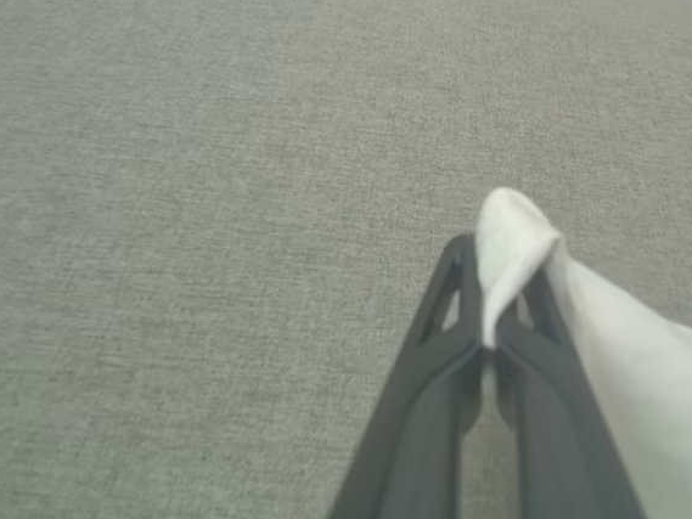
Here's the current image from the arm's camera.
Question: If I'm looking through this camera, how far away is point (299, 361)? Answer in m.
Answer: 0.175

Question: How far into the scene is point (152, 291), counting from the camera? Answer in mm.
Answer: 192

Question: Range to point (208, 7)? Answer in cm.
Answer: 29.9

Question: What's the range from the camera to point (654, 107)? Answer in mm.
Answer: 245

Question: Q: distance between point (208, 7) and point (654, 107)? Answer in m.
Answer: 0.217

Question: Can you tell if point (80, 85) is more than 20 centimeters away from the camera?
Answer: yes

